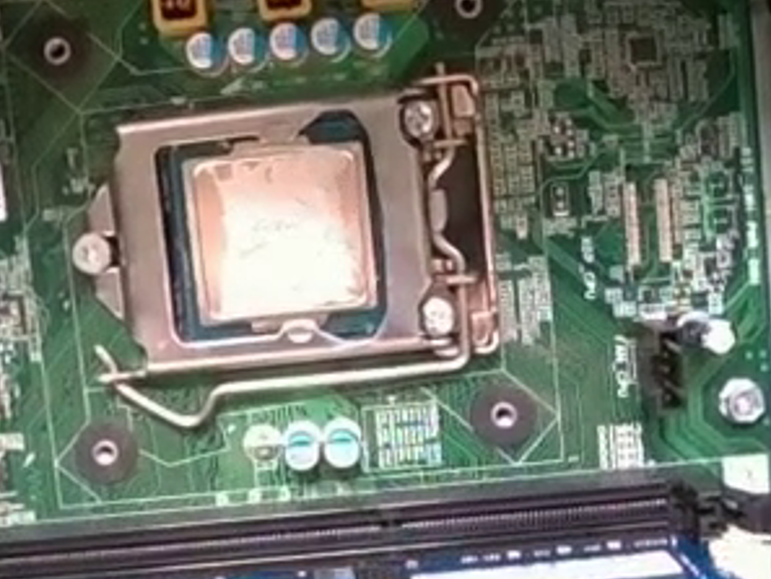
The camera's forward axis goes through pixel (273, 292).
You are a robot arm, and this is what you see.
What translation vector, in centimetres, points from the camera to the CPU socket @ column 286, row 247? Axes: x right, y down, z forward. 0.2, -0.8, 18.4
